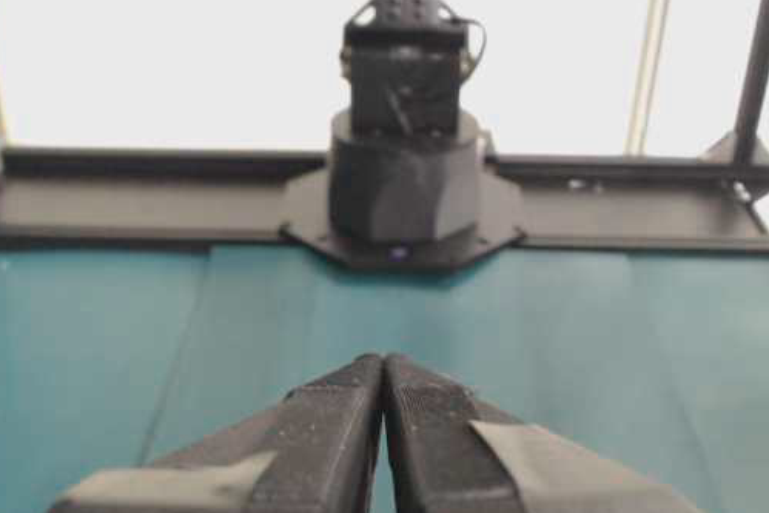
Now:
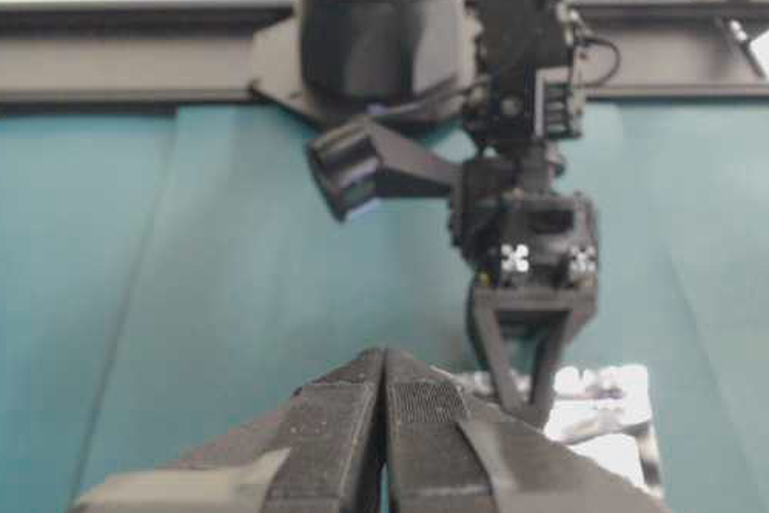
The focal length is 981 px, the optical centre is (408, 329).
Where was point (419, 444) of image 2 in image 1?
moved
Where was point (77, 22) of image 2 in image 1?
[122, 167]
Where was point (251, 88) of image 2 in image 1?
[282, 231]
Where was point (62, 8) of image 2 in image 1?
[108, 154]
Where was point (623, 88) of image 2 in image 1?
[633, 240]
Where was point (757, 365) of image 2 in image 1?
[764, 501]
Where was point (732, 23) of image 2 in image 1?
[736, 185]
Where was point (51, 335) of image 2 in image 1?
[80, 451]
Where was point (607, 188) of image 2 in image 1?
[618, 331]
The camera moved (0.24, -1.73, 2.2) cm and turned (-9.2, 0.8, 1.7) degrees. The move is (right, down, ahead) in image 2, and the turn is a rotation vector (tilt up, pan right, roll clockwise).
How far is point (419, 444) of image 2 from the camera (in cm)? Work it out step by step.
Same point in image 1: it moved, so can't triangulate
Depth ≈ 9.9 cm
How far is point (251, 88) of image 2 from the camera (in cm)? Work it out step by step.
Same point in image 1: (282, 231)
Lens distortion: small
With the camera's turn undone = (282, 231) rotated by (9.2, -0.8, -1.7) degrees = (259, 72)
Parallax in y = 72 − 88 = -16 px
Pixels from centre = 72 − 329 = -257 px
Depth = (focal length × move down − pixels from centre × move ahead) ÷ parallax = (981 × (-1.73) − (-257) × 2.2) ÷ (-16) = (-1697.13 − (-565.4)) ÷ (-16) = -1131.73 ÷ (-16) = 70.7 cm
